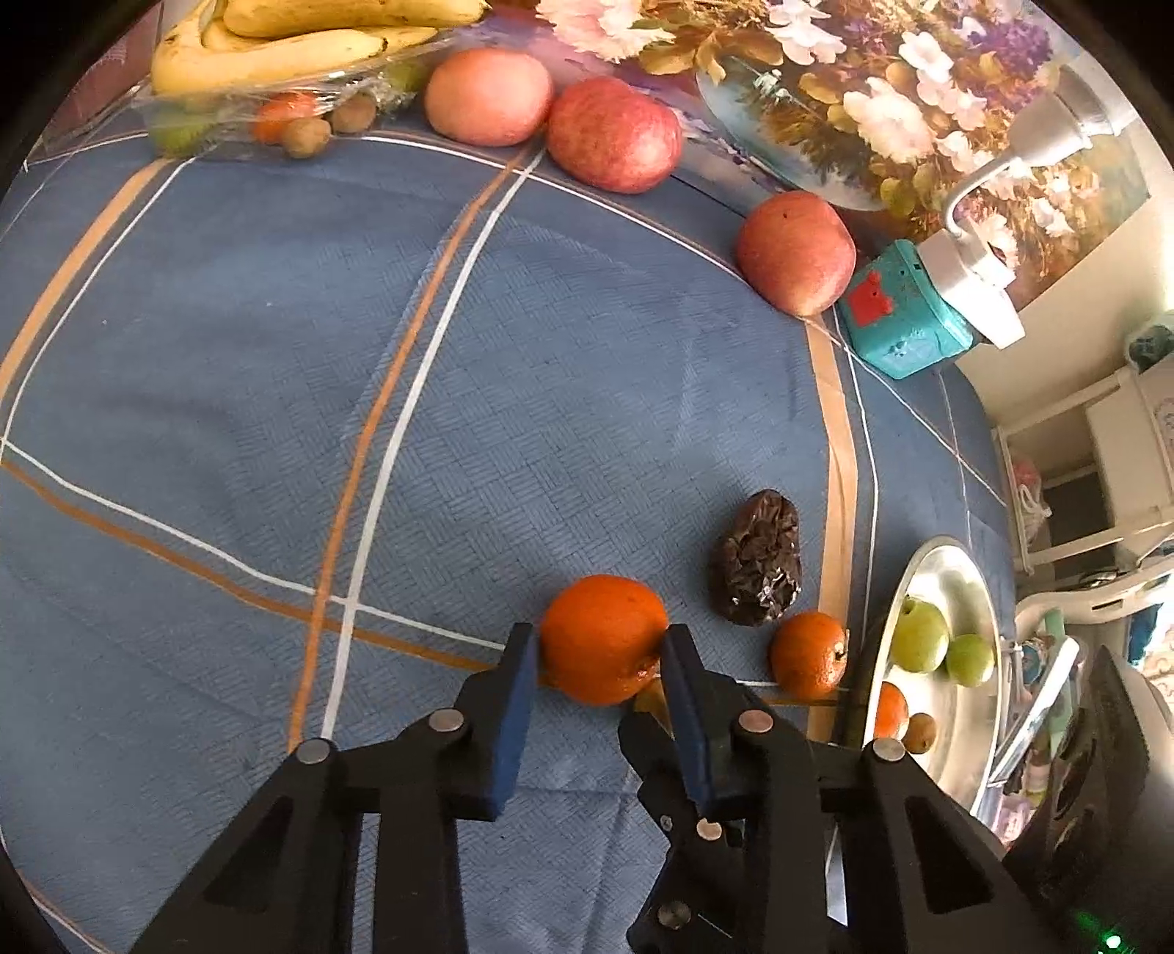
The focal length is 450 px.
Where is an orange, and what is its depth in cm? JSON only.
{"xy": [601, 630], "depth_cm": 11.4}
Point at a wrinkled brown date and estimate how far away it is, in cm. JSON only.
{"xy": [756, 574], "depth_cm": 14.7}
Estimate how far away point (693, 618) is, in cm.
16.1
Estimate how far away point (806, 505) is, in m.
0.196
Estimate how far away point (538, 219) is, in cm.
17.7
